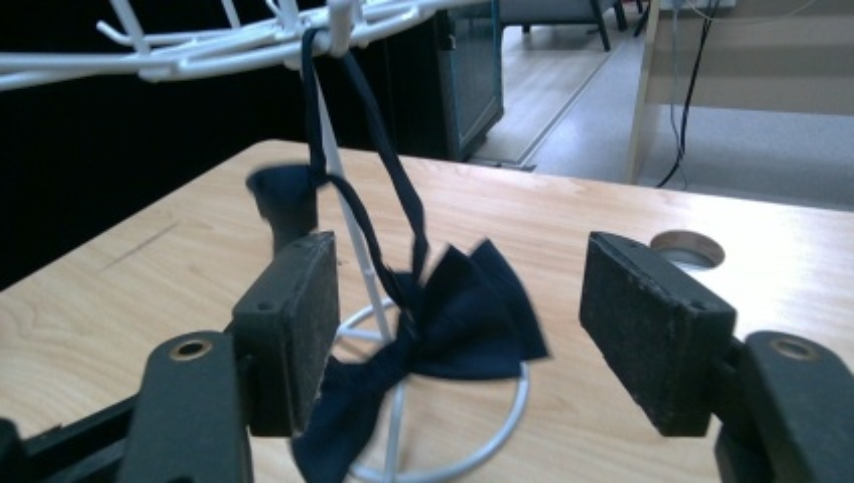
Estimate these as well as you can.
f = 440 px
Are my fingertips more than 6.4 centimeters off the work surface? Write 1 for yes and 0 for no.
1
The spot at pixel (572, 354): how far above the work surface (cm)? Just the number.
0.0
